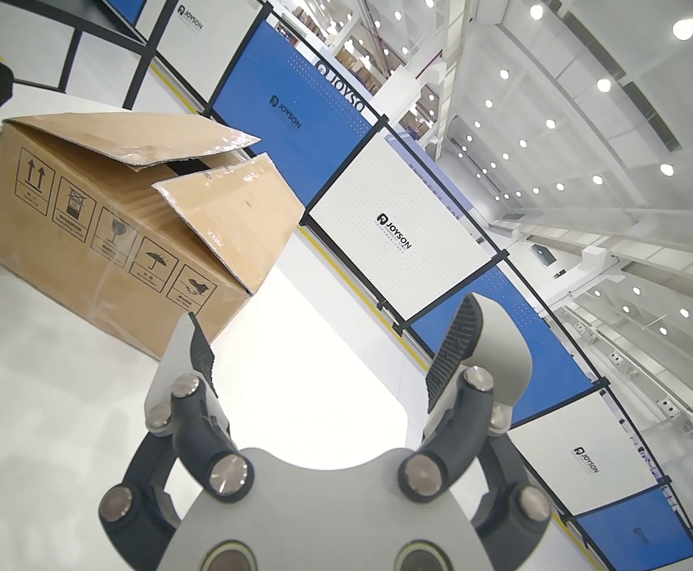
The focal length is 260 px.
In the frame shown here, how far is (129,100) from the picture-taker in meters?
0.707

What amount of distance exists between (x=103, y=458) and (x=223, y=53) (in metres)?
3.388

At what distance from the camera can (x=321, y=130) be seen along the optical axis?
2.348m

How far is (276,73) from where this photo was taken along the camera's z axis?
230.0 centimetres

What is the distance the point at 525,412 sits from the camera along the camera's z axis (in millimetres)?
2464

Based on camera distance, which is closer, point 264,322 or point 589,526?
point 264,322

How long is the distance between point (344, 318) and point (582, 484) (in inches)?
116.07

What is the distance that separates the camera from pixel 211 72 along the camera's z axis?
244.7 centimetres

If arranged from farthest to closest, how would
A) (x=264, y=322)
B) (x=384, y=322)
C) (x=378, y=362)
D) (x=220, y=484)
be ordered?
(x=384, y=322) → (x=378, y=362) → (x=264, y=322) → (x=220, y=484)

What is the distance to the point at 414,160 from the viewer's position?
2.188 metres

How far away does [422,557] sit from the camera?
0.153 feet

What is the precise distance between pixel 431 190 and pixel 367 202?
1.884 ft

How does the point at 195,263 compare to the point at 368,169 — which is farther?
the point at 368,169

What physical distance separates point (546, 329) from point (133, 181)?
9.248 feet

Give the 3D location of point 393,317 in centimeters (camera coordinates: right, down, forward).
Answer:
(55.8, 27.3, 268.6)

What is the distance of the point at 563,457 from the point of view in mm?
2436

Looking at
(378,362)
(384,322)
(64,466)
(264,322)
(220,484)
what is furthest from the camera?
(384,322)

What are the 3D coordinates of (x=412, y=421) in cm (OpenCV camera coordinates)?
(50.1, 88.2, 179.9)

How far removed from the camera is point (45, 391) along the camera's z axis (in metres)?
0.225

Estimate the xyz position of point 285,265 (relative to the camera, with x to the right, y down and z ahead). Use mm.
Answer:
(-389, -186, 1913)

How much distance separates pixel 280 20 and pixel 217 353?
10.468 feet

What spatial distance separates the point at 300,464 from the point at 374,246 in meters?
2.314

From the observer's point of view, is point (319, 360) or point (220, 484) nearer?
point (220, 484)
